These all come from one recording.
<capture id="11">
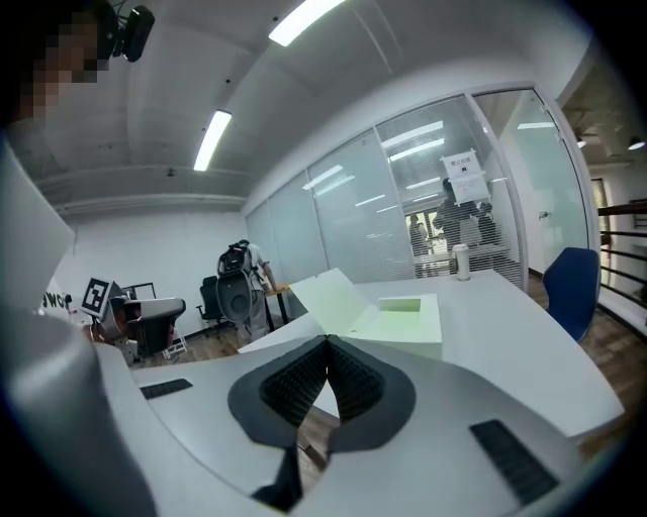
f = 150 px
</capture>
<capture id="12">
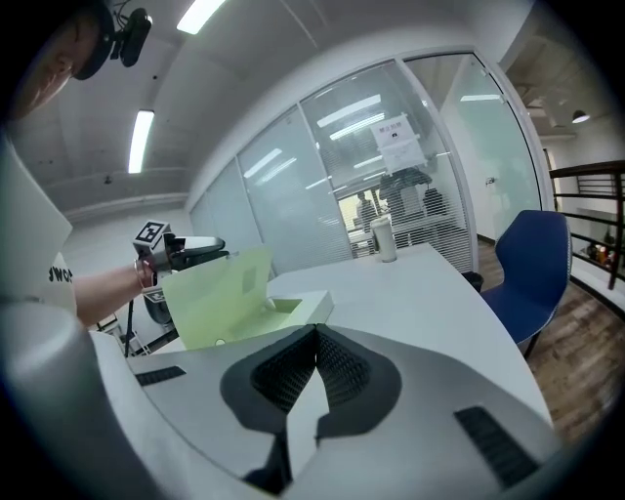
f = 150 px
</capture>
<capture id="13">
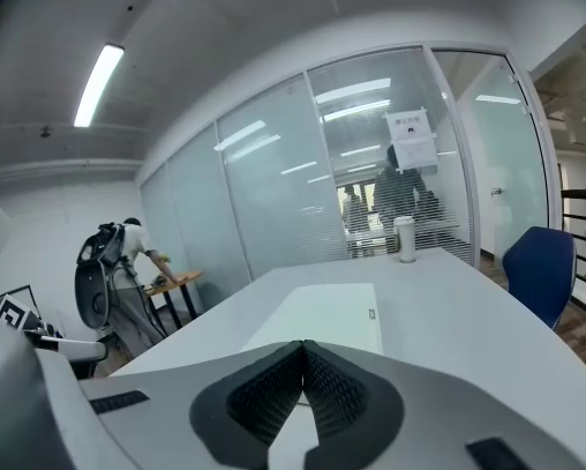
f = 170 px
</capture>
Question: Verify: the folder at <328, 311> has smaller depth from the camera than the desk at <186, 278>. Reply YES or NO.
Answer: YES

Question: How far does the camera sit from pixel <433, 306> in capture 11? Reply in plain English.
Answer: Looking through the camera, pixel <433, 306> in capture 11 is about 1.4 ft away.

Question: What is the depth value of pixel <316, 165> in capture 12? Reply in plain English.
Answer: The distance from the camera to pixel <316, 165> in capture 12 is 4.2 ft.

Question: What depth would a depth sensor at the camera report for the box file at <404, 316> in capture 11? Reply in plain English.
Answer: Seen from the camera, the box file at <404, 316> in capture 11 lies at a depth of 1.8 ft.

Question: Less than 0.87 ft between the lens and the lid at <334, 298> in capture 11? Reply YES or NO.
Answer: NO

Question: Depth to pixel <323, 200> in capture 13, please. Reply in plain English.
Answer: Looking through the camera, pixel <323, 200> in capture 13 is about 4.7 ft away.

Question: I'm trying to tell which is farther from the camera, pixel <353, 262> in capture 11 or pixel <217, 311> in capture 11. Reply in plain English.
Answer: Of pixel <353, 262> in capture 11 and pixel <217, 311> in capture 11, the camera is farther from pixel <217, 311> in capture 11.

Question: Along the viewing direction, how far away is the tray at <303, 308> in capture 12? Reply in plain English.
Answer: By my estimate, the tray at <303, 308> in capture 12 is 1.2 ft from the camera.

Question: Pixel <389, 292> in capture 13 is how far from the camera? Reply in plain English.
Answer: From the lens, pixel <389, 292> in capture 13 is about 1.5 ft away.

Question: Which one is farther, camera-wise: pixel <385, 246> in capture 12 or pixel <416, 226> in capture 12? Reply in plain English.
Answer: Comparing how far pixel <385, 246> in capture 12 and pixel <416, 226> in capture 12 are from the camera, the farther is pixel <416, 226> in capture 12.

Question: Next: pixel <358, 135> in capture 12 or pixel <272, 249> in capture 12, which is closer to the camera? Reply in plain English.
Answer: Pixel <358, 135> in capture 12 and pixel <272, 249> in capture 12 differ in depth, and the closer of them is pixel <358, 135> in capture 12.

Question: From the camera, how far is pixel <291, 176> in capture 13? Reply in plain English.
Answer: Relative to the camera, pixel <291, 176> in capture 13 sits at a depth of 5.0 ft.

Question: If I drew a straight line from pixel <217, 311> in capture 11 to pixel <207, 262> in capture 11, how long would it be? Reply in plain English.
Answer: A string stretched from pixel <217, 311> in capture 11 to pixel <207, 262> in capture 11 would measure 3.5 ft.

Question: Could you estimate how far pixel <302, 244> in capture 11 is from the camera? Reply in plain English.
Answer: By my estimate, pixel <302, 244> in capture 11 is 7.6 ft from the camera.

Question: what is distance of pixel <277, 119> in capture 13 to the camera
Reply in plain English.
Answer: Relative to the camera, pixel <277, 119> in capture 13 sits at a depth of 4.9 ft.

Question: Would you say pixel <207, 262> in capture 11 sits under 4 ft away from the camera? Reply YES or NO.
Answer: NO

